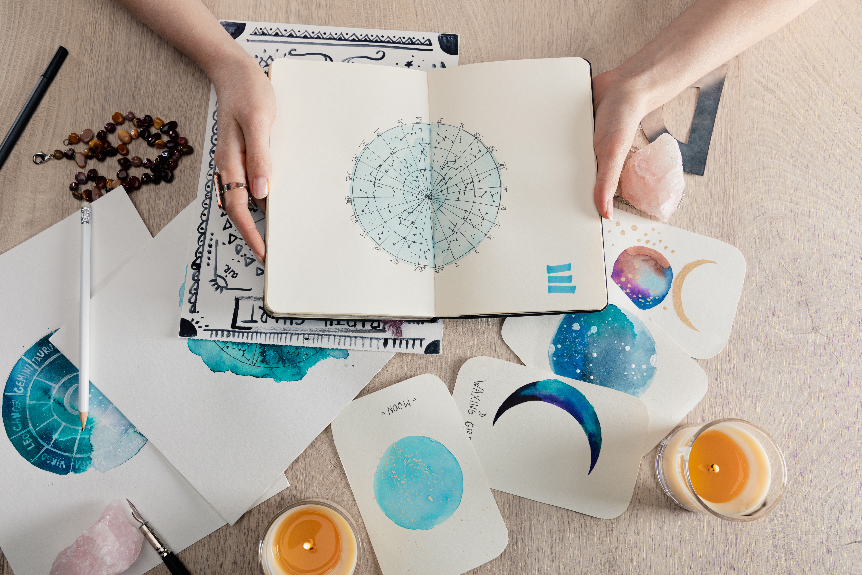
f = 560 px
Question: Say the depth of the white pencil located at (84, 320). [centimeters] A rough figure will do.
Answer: 45cm.

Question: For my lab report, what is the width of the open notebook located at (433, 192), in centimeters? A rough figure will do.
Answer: 26cm.

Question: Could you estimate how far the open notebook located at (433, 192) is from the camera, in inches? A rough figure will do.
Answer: 18in.

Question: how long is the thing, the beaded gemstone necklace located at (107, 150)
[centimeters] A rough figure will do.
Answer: 13cm.

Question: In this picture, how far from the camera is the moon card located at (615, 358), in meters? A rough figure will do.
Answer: 0.47m.

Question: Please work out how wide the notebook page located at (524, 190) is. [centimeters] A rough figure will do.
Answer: 12cm.

